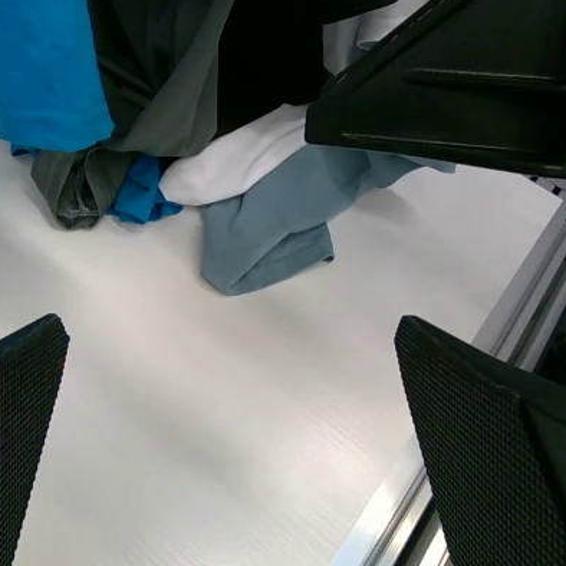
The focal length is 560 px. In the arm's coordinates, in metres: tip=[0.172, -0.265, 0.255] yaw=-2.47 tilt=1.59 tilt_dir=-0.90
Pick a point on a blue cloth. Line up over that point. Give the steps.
Blue cloth: pixel (140, 204)
Going straight down, the gripper lands at: (157, 562)
Offset right in the image ~ -0.044 m
Offset up in the image ~ 0.266 m
Image right, in the arm's axes = (cos(yaw), sin(yaw)) = (cos(-2.47), sin(-2.47)) = (-0.783, -0.622)
Image up, in the arm's axes = (-sin(yaw), cos(yaw)) = (0.622, -0.783)
Move = offset right * image right + offset up * image up = -0.044 * (-0.783, -0.622) + 0.266 * (0.622, -0.783) = (0.200, -0.181) m
Goal = tip + move = (0.172, -0.265) + (0.200, -0.181) = (0.372, -0.446) m
Distance to move = sqrt(0.200**2 + (-0.181)**2) = 0.270 m
Already lined up (within 0.02 m)? 0.270 >= 0.02, so no
